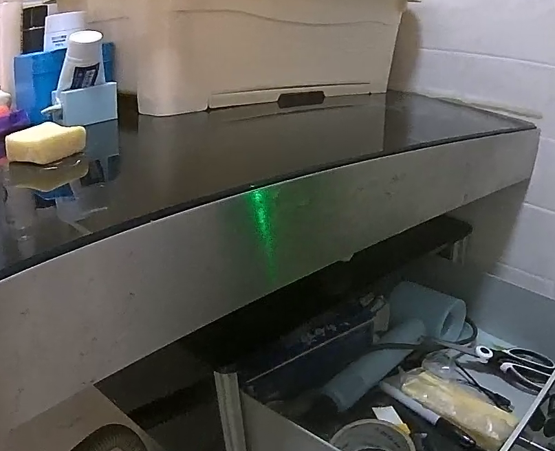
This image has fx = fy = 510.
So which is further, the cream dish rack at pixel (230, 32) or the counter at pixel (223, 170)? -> cream dish rack
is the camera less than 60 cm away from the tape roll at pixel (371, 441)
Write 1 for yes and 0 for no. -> 1
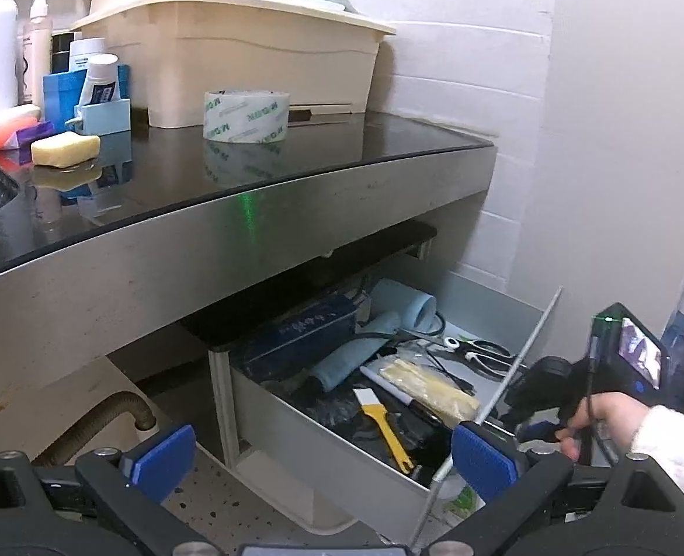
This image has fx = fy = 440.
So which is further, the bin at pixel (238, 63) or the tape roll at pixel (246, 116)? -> bin
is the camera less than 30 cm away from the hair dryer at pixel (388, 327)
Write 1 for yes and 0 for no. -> 0
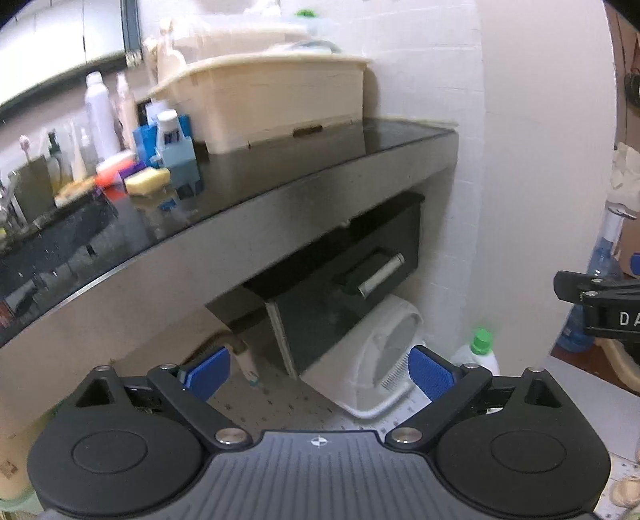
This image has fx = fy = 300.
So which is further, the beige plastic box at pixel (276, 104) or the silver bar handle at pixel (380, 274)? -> silver bar handle
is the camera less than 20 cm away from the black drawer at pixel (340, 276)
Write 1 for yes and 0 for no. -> 0
